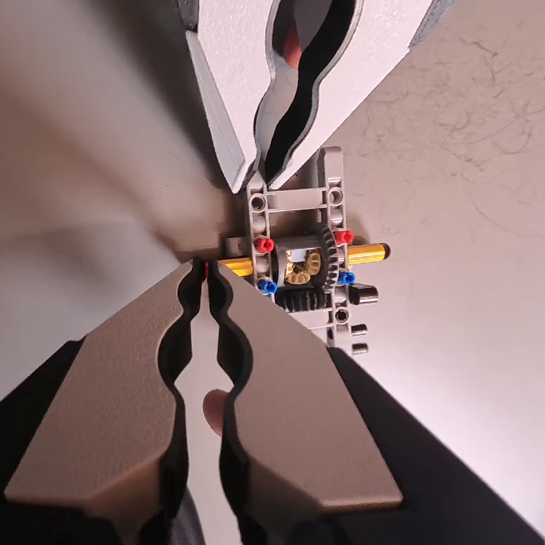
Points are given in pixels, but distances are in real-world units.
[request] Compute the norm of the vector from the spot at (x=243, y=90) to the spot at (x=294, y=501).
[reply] Roughly 0.11 m
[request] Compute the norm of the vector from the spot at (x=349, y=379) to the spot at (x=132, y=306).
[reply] Roughly 0.06 m
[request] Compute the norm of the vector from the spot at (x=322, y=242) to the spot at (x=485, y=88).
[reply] Roughly 0.11 m
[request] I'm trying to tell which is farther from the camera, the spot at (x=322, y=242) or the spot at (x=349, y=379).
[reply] The spot at (x=322, y=242)
